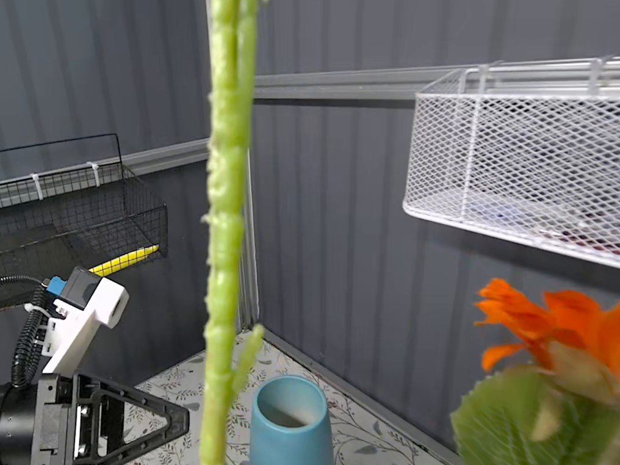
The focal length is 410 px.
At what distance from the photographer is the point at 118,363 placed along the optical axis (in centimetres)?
72.1

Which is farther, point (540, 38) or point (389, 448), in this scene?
point (389, 448)

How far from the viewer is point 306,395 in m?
0.41

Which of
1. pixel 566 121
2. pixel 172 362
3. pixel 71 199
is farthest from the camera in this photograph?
pixel 172 362

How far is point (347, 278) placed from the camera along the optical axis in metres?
0.71

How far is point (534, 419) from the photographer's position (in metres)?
0.18

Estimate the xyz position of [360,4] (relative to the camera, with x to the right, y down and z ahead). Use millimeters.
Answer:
(55, -270, 568)

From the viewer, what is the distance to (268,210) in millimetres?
806

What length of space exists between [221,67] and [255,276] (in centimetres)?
84.3

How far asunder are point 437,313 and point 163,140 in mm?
499

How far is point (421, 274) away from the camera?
0.61 meters

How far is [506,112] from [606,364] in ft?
1.00

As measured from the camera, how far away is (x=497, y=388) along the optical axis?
193 millimetres

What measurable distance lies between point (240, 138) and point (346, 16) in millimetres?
580

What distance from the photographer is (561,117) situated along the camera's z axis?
1.287 ft

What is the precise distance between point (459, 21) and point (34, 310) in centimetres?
49.7

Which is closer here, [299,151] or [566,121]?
[566,121]

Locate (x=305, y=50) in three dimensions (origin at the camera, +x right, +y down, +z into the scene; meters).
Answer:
(-0.015, -0.255, 0.648)

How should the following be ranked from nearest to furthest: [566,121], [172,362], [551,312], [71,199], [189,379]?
1. [551,312]
2. [566,121]
3. [71,199]
4. [189,379]
5. [172,362]

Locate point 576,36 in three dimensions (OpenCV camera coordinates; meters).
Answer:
(0.223, -0.159, 0.436)

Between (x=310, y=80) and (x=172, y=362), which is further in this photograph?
(x=172, y=362)

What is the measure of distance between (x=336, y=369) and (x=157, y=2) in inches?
26.23

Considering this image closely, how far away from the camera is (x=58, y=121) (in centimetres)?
55.3
